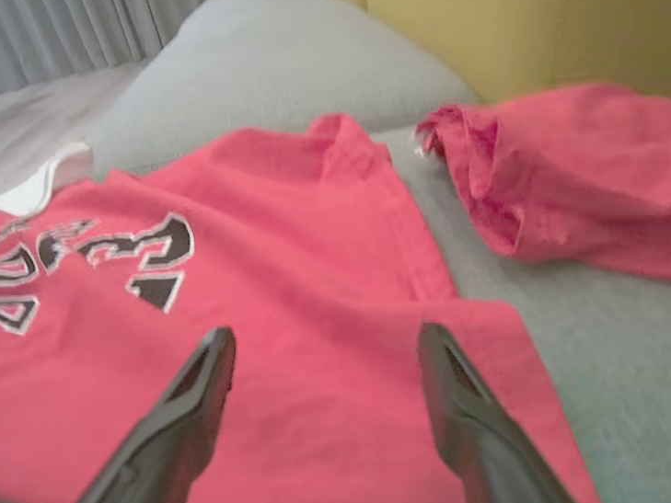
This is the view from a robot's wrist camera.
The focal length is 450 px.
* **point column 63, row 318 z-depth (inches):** 7
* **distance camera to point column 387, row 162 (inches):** 10
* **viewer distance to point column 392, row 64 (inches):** 26
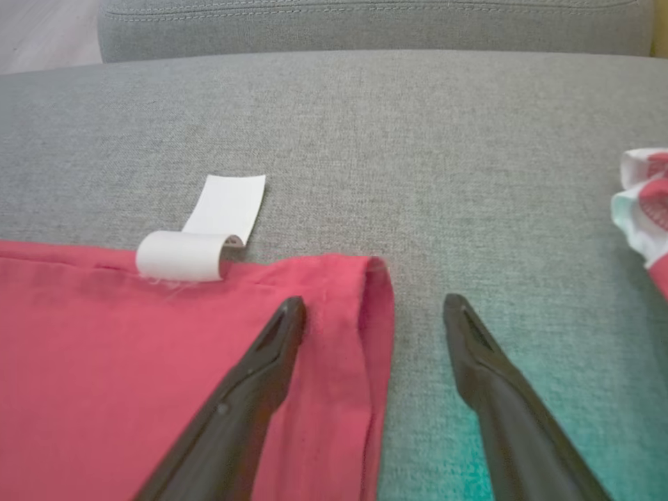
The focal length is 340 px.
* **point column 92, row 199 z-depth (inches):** 6
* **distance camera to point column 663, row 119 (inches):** 6
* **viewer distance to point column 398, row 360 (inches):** 4
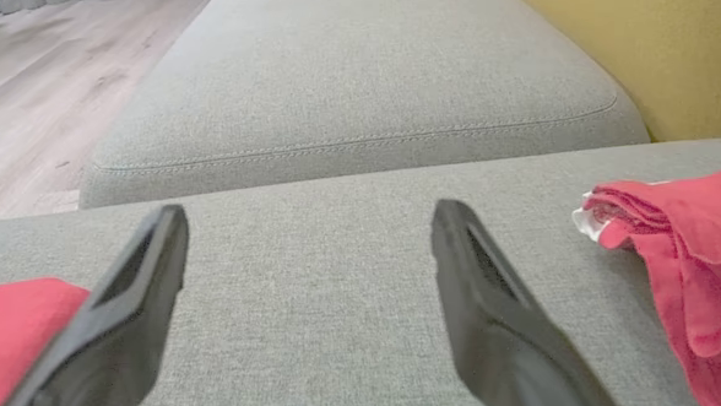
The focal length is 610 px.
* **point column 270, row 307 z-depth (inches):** 11
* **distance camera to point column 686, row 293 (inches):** 8
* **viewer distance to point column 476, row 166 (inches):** 17
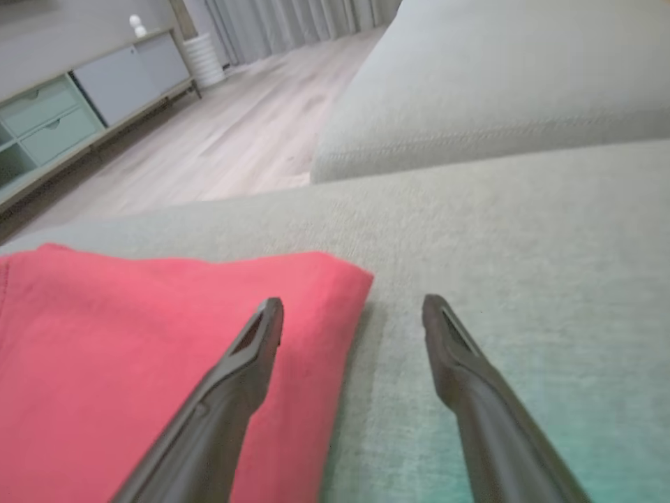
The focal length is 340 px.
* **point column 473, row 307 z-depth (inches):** 6
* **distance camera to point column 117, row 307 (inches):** 6
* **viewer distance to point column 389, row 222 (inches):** 8
